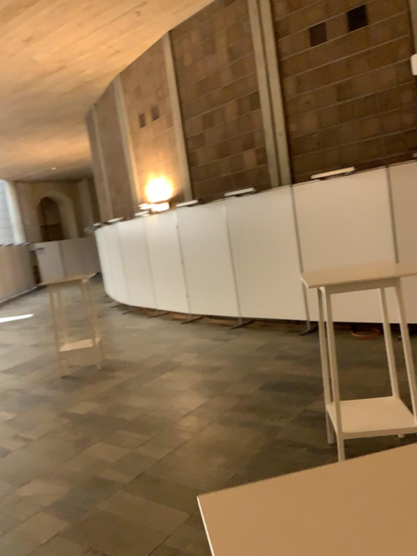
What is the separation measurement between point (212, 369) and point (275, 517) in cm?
442

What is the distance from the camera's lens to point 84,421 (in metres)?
4.10

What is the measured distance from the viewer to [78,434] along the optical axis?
3852 mm

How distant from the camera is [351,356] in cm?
477

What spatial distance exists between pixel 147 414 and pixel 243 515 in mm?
3572

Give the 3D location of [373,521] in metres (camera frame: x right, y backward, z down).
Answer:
(0.21, -0.59, 0.32)

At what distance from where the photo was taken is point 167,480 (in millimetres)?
2963

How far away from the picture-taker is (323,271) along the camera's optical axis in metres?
2.86

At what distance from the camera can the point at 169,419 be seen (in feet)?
12.8

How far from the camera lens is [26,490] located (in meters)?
3.07

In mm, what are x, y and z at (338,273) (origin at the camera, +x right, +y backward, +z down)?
(792, -2816, 11)

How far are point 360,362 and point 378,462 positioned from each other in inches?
159

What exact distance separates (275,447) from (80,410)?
2.04 m

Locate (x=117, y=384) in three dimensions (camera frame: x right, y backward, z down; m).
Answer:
(-0.95, -4.94, 1.19)

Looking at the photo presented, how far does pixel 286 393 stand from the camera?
409cm

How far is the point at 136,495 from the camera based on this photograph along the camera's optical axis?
2.83 metres
